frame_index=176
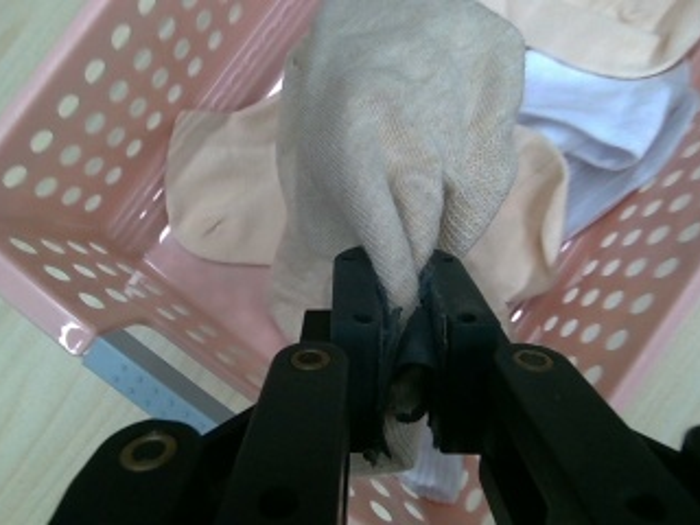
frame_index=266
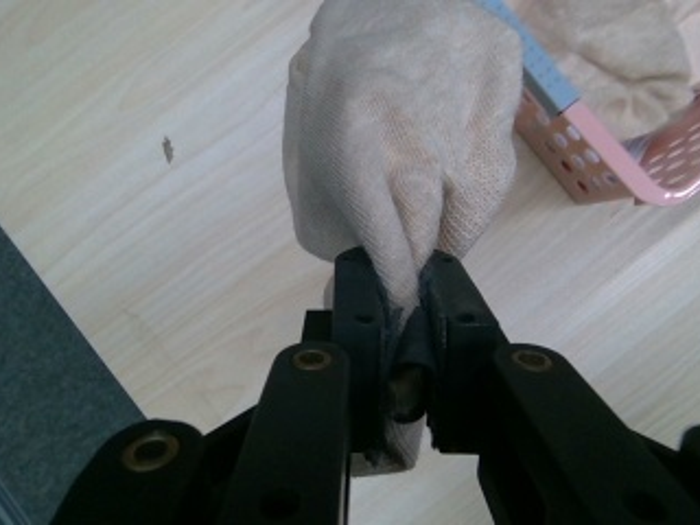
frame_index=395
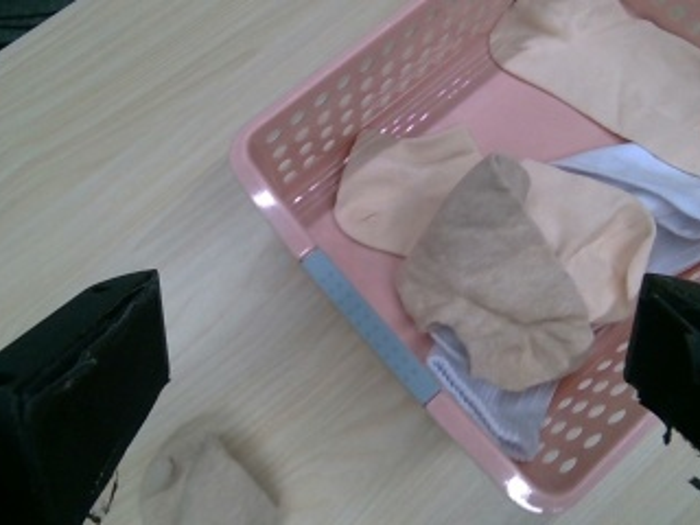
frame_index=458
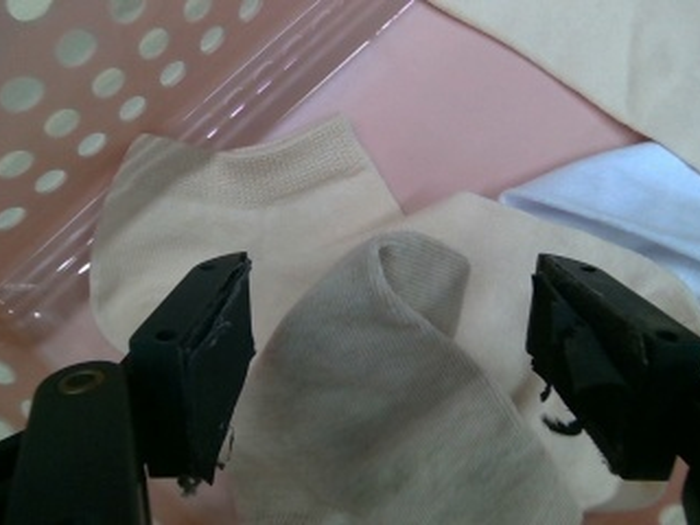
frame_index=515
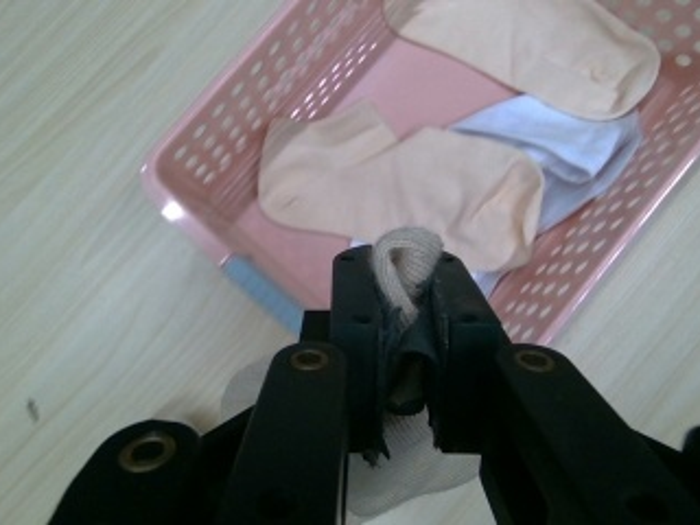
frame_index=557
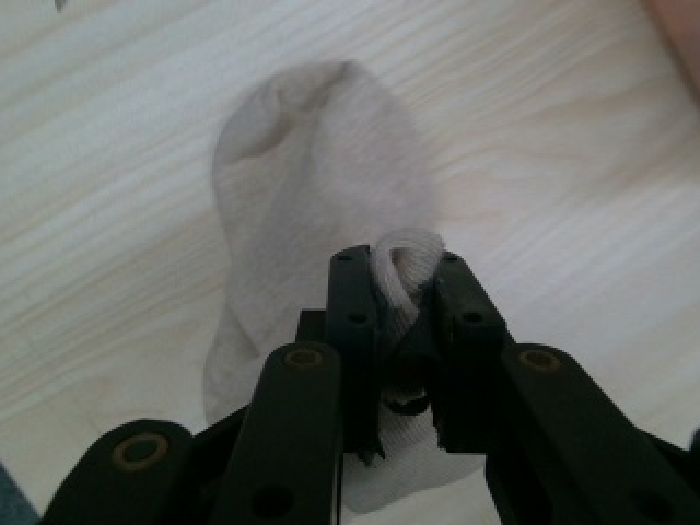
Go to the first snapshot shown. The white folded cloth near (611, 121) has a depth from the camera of 19 centimetres.
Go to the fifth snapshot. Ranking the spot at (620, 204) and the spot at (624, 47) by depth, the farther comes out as the spot at (624, 47).
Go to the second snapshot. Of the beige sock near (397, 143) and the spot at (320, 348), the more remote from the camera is the beige sock near (397, 143).
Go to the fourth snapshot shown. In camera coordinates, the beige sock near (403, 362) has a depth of 10 centimetres.
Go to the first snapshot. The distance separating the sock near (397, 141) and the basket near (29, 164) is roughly 14 centimetres.
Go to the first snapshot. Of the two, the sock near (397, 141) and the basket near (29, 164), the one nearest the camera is the sock.
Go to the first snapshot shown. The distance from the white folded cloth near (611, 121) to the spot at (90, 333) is 21 centimetres.
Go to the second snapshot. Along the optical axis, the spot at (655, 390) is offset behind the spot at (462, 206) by 19 centimetres.
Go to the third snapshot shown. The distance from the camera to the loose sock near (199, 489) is 26 centimetres.
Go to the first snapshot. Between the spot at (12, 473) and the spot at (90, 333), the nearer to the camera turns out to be the spot at (90, 333).
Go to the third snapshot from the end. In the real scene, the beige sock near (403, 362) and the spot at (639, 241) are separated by 8 centimetres, point to point.
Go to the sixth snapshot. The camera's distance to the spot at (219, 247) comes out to 17 centimetres.
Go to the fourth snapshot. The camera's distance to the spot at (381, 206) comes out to 15 centimetres.
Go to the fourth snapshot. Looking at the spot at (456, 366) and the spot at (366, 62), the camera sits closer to the spot at (456, 366).
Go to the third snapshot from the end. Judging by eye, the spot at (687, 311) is 13 centimetres from the camera.
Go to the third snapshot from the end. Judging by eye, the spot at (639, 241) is 13 centimetres from the camera.
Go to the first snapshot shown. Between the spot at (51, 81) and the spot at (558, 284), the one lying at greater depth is the spot at (558, 284).
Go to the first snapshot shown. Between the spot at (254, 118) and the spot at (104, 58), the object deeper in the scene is the spot at (254, 118).
